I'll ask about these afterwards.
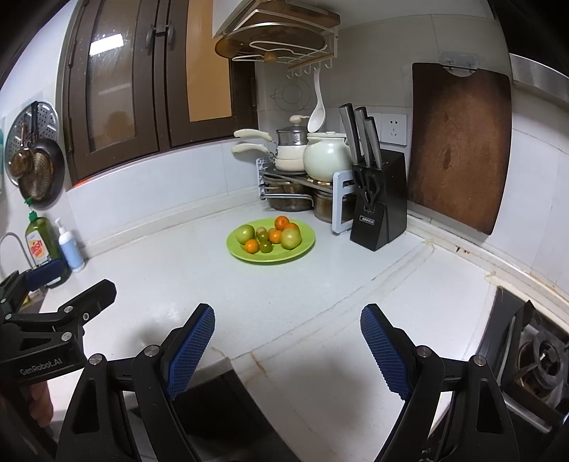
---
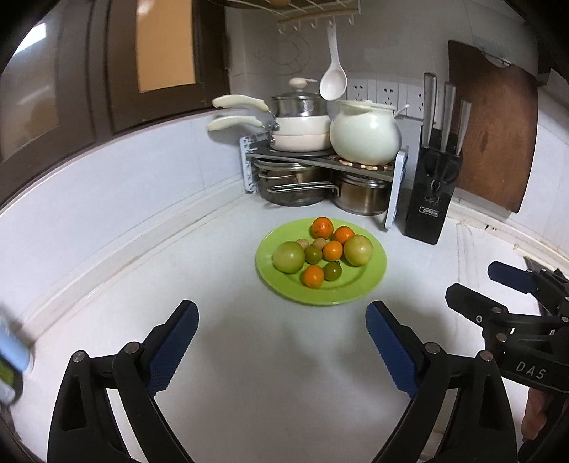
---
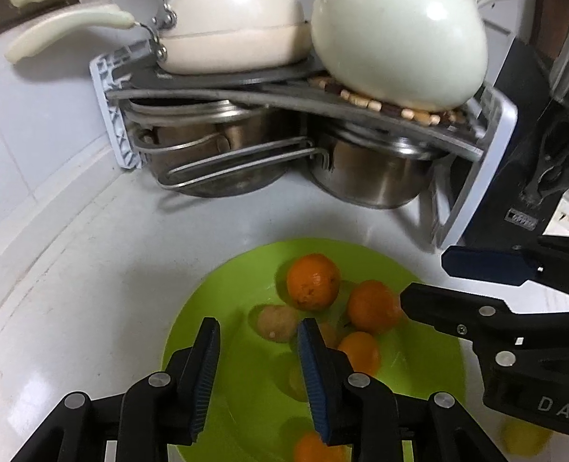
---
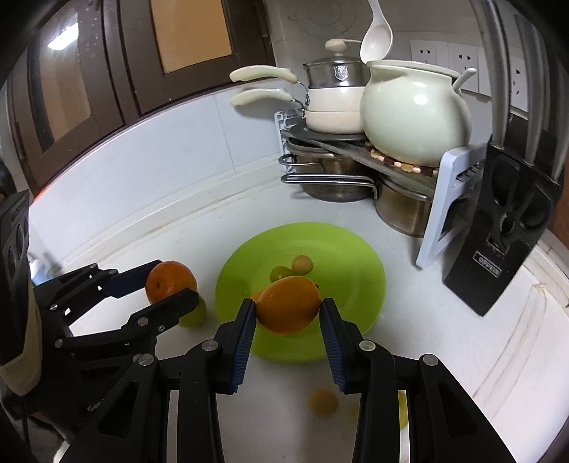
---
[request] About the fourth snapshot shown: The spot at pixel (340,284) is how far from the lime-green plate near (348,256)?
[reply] 4.5 cm.
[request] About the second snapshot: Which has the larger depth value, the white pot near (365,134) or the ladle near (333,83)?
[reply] The ladle.
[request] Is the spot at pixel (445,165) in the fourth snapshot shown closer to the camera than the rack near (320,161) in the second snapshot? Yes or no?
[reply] Yes.
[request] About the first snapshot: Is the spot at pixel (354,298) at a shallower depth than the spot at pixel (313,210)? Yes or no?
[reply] Yes.
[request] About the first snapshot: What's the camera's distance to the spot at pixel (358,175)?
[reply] 45.0 cm.
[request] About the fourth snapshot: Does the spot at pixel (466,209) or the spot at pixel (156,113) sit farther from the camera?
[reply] The spot at pixel (156,113).
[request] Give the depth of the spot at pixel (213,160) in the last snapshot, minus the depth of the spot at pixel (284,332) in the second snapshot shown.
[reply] 19.3 cm.
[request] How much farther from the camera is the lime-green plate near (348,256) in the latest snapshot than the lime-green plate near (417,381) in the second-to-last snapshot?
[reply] 12.1 cm.
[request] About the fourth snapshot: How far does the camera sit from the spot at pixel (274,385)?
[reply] 19.2 cm.
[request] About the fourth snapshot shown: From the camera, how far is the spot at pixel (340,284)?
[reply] 27.1 cm.
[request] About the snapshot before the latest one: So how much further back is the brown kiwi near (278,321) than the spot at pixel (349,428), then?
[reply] 13.6 cm.
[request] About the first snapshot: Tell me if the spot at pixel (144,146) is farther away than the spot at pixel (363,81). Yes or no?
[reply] Yes.
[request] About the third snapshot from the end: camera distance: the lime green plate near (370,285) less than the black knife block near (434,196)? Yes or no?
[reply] Yes.
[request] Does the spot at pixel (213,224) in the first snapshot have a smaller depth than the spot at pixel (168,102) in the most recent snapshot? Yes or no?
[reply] No.
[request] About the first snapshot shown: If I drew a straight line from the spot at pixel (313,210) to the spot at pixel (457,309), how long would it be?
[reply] 49.1 cm.
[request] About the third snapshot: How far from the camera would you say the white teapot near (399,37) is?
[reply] 14.9 cm.
